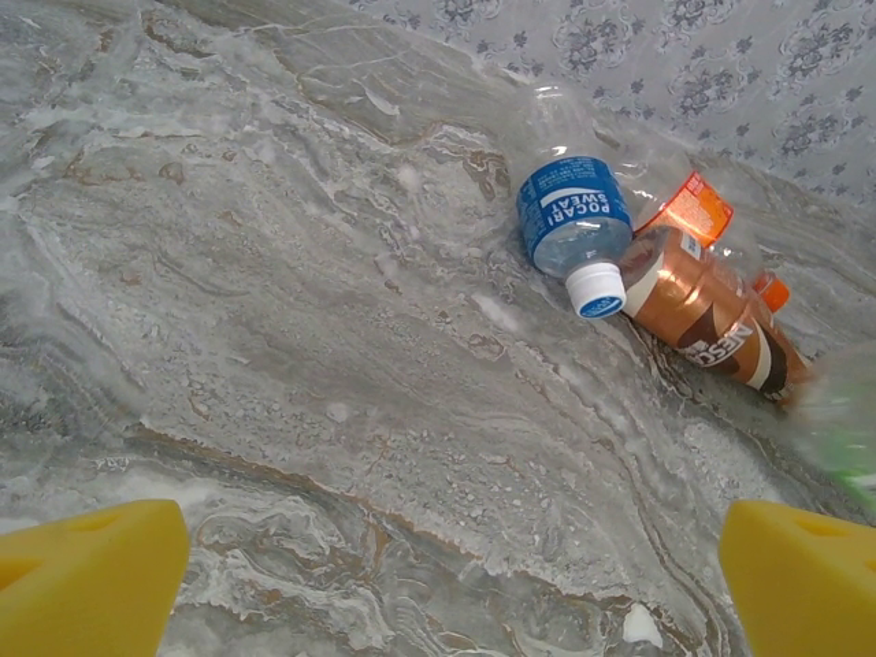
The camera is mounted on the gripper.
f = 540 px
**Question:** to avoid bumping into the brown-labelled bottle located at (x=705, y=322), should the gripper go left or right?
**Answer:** left

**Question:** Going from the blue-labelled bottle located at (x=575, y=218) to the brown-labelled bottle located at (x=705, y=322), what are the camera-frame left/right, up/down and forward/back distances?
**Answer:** right 77 mm, down 59 mm and forward 6 mm

